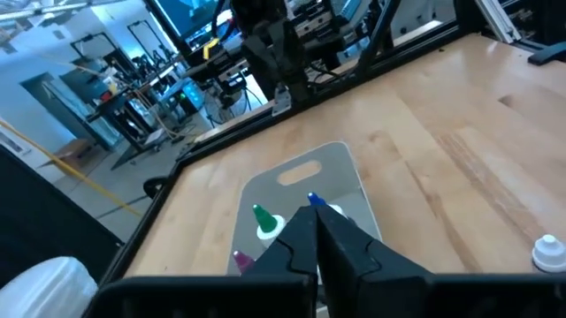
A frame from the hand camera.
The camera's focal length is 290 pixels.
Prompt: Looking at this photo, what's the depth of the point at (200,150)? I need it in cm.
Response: Looks like 74.3cm.

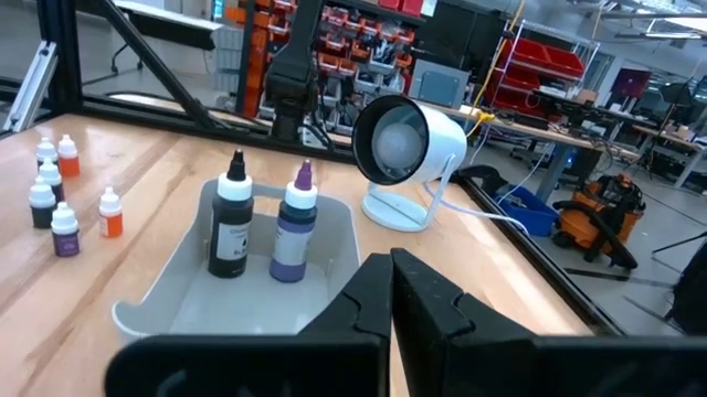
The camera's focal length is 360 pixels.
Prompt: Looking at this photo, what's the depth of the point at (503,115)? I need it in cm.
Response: Looks like 251.7cm.

